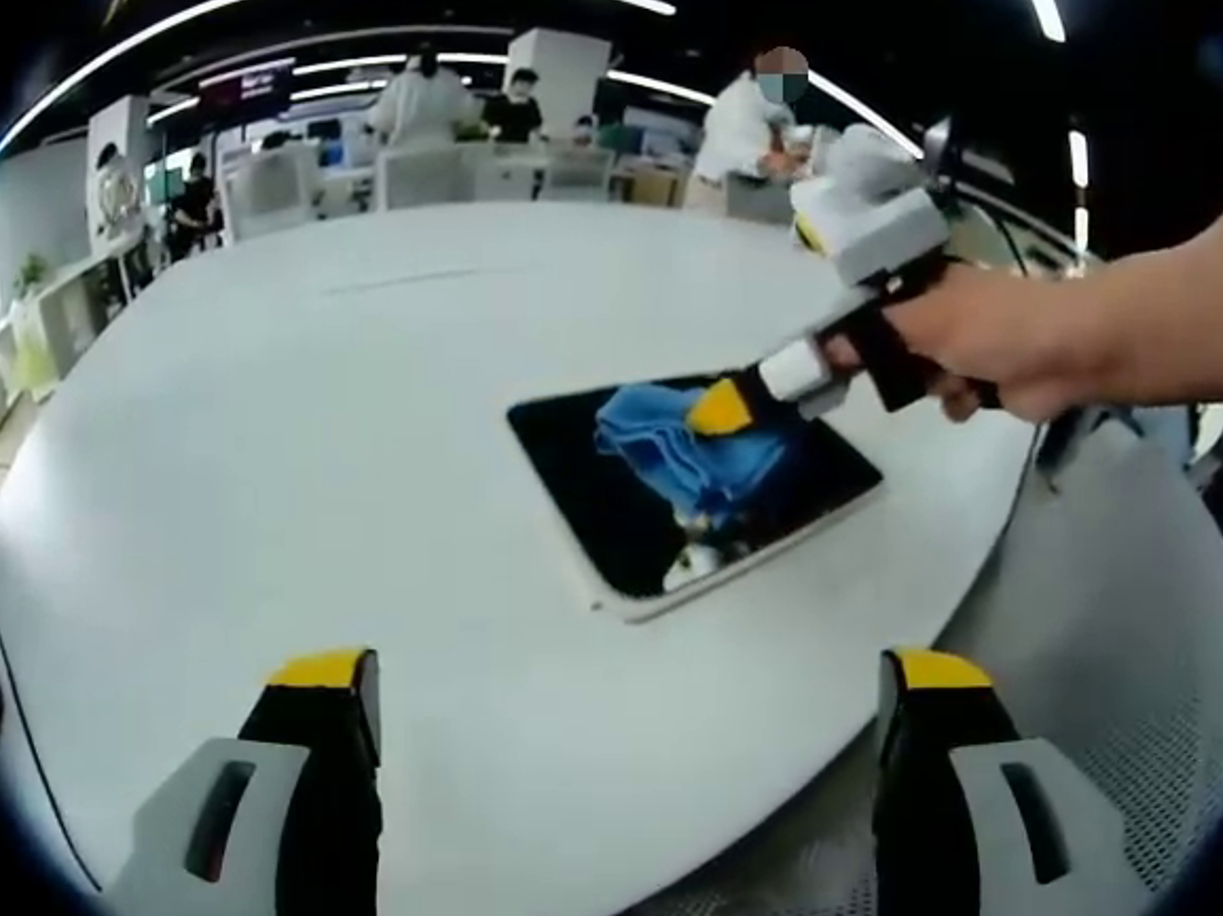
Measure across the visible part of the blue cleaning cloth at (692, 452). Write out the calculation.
Physical span: about 10.3 cm
Edges: (605, 404), (756, 488)
Span in the image = sqrt((756 - 605)^2 + (488 - 404)^2) = 173 px
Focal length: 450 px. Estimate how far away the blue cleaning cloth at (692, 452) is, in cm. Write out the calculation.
Distance = focal length * physical span / span in the image = 450 * 10.3 / 173 = 26.8 cm
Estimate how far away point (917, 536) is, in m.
0.255
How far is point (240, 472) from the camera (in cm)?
20.4
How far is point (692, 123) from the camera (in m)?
5.012
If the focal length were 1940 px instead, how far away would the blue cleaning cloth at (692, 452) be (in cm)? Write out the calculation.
Distance = focal length * physical span / span in the image = 1940 * 10.3 / 173 = 115.5 cm
